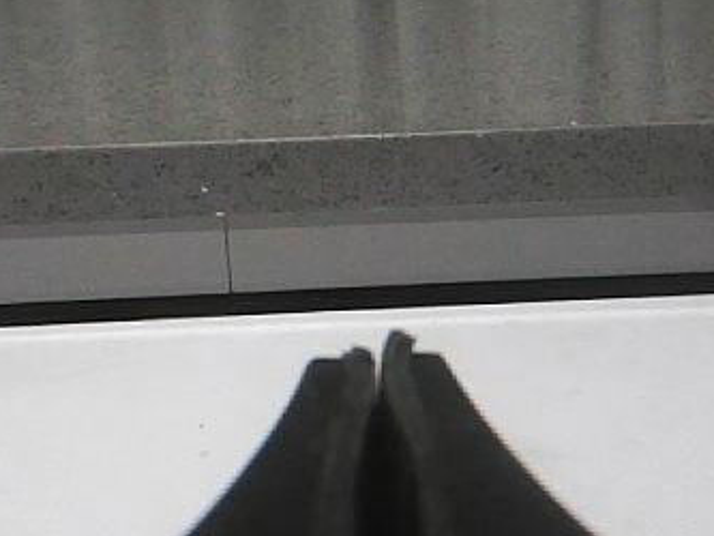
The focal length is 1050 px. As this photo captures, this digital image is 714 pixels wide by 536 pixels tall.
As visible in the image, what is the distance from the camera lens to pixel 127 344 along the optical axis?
523 mm

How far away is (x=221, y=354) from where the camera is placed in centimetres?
51.2

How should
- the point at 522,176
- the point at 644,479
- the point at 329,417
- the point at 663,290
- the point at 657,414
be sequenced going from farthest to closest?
the point at 663,290
the point at 522,176
the point at 657,414
the point at 644,479
the point at 329,417

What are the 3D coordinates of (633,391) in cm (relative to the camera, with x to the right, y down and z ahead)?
(12.2, 5.4, 47.0)

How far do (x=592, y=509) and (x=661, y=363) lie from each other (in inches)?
4.30

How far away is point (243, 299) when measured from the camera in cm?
55.4

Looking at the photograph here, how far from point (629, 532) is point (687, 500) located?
30 mm

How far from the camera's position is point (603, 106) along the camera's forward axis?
20.73 inches

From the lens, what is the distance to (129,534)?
0.400 m

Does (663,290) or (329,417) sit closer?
(329,417)

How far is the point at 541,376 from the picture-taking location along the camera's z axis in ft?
1.589

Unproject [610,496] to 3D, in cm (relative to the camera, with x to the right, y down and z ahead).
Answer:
(9.6, 8.6, 40.9)

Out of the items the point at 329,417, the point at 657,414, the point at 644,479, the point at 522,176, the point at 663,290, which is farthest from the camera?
the point at 663,290

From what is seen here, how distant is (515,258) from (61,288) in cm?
23.3

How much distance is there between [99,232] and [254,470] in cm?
44.7

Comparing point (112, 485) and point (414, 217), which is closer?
point (112, 485)

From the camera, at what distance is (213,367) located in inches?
19.70

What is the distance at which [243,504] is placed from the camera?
0.089 m

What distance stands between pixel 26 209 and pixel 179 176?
2.99 inches

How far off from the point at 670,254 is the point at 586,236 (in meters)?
0.046

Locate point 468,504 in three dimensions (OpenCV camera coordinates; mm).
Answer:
(9, 19, 86)

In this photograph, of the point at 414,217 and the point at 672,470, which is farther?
the point at 414,217

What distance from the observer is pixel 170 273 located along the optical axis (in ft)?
1.775
